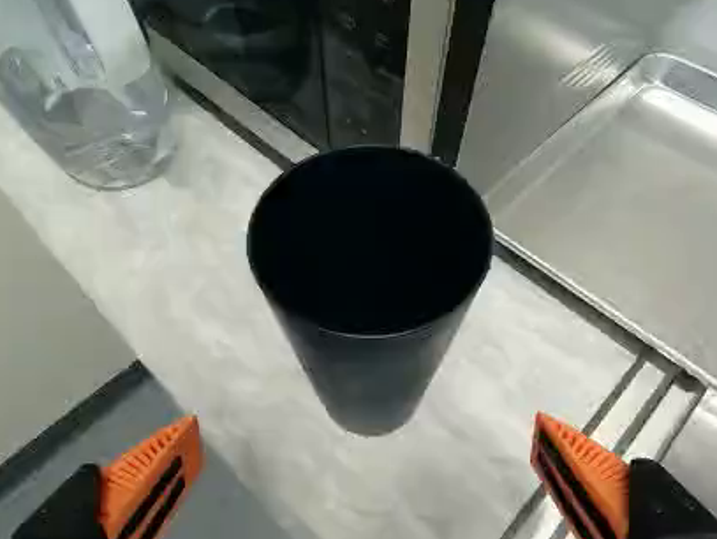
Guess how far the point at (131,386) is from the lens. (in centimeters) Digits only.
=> 117.5
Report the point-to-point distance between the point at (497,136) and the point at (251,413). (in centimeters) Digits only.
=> 25.5
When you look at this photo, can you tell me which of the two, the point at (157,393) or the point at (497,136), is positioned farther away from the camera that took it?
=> point at (157,393)
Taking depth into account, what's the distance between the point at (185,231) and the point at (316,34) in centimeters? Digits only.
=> 20.3
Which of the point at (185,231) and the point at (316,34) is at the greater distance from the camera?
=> point at (185,231)
